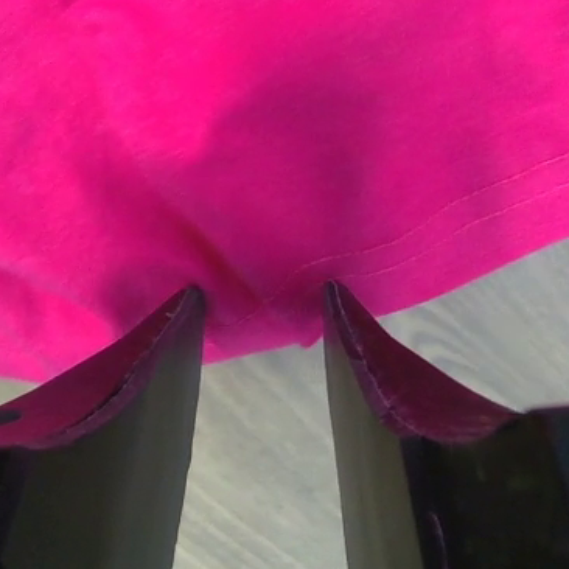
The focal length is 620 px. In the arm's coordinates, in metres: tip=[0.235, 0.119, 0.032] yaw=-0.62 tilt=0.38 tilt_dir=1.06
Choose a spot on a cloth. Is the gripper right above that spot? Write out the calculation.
Cloth: pixel (95, 78)
Where the gripper would land: (261, 297)
Gap right in the image ~ -0.032 m
Gap up in the image ~ 0.055 m
Image right, in the arm's axes = (cos(yaw), sin(yaw)) = (cos(-0.62), sin(-0.62)) = (0.814, -0.581)
Image up, in the arm's axes = (-sin(yaw), cos(yaw)) = (0.581, 0.814)
Move = gap right * image right + gap up * image up = -0.032 * (0.814, -0.581) + 0.055 * (0.581, 0.814) = (0.006, 0.063) m
New position = tip + move = (0.235, 0.119) + (0.006, 0.063) = (0.241, 0.182) m
Distance to move = sqrt(0.006**2 + 0.063**2) = 0.063 m
Lined up (within 0.02 m)? 0.063 >= 0.02, so no
